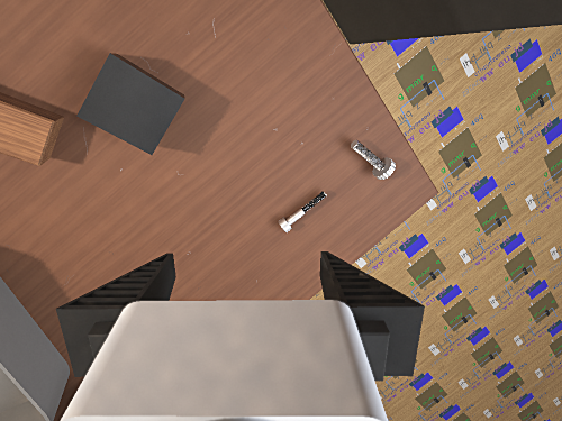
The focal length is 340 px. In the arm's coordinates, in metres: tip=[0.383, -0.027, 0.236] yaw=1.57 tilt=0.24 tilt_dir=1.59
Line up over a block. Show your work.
Block: pixel (130, 103)
Going straight down, the gripper lands at: (210, 155)
Gap right in the picture ≈ -0.061 m
Gap up in the picture ≈ 0.055 m
Picture right, in the arm's axes = (cos(yaw), sin(yaw)) = (cos(1.57), sin(1.57)) = (0.001, 1.000)
Picture up, in the arm's axes = (-sin(yaw), cos(yaw)) = (-1.000, 0.001)
Move = gap right · picture right + gap up · picture up = -0.061 · (0.001, 1.000) + 0.055 · (-1.000, 0.001) = (-0.055, -0.061) m
Target = tip + move = (0.383, -0.027) + (-0.055, -0.061) = (0.328, -0.088) m
Distance to move = √((-0.055)² + (-0.061)²) = 0.082 m
Lined up already (within 0.02 m)? 0.082 ≥ 0.02, so no
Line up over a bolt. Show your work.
Bolt: pixel (300, 212)
Going straight down, the gripper lands at: (210, 155)
Gap right in the picture ≈ 0.088 m
Gap up in the picture ≈ -0.067 m
Picture right, in the arm's axes = (cos(yaw), sin(yaw)) = (cos(1.57), sin(1.57)) = (0.001, 1.000)
Picture up, in the arm's axes = (-sin(yaw), cos(yaw)) = (-1.000, 0.001)
Move = gap right · picture right + gap up · picture up = 0.088 · (0.001, 1.000) + (-0.067) · (-1.000, 0.001) = (0.067, 0.088) m
Target = tip + move = (0.383, -0.027) + (0.067, 0.088) = (0.450, 0.061) m
Distance to move = √(0.067² + 0.088²) = 0.111 m
Lined up already (within 0.02 m)? 0.111 ≥ 0.02, so no
